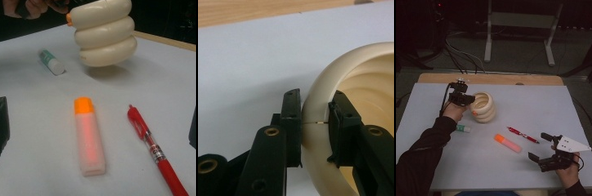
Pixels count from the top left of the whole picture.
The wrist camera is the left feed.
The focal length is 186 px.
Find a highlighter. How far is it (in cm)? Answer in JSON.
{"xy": [89, 135], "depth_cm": 21.0}
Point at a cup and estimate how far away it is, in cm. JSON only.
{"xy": [105, 30], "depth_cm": 27.9}
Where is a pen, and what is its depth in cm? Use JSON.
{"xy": [153, 152], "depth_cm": 19.6}
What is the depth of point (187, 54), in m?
0.40
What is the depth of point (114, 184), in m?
0.18
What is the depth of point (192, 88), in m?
0.30
